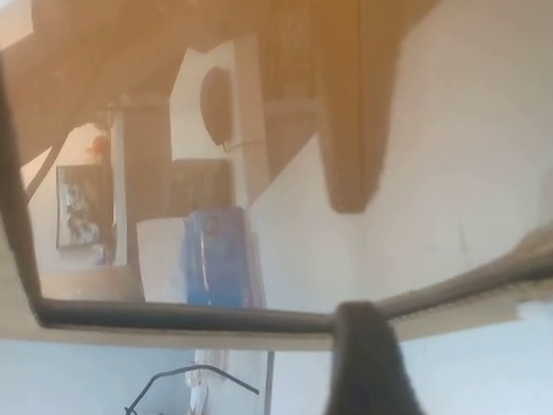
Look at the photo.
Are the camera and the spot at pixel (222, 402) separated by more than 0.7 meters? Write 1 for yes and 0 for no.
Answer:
1
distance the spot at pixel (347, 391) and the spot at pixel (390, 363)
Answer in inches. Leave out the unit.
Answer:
0.4
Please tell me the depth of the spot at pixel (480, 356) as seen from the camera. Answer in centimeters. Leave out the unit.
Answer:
47.1
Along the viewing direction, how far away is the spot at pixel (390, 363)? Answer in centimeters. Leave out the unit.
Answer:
9.7
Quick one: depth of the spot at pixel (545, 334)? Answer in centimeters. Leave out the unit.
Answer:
40.8
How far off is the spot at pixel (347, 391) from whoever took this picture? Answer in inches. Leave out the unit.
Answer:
3.5
